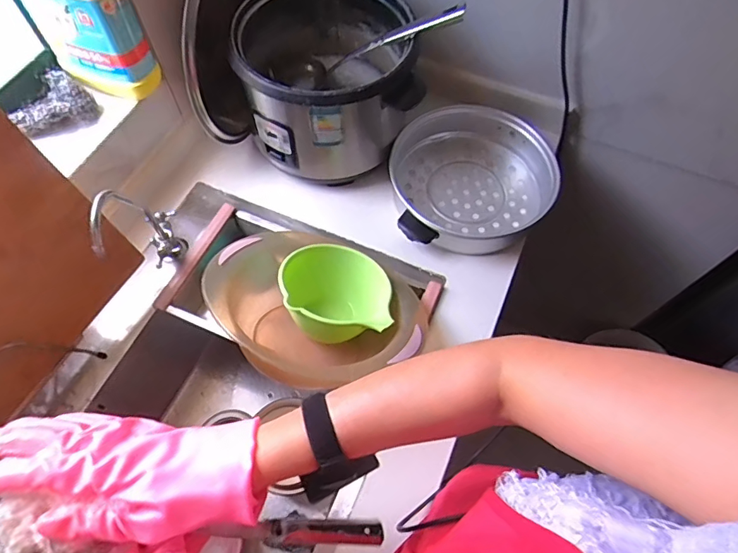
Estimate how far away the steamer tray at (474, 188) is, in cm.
79.6
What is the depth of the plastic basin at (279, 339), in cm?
69.9
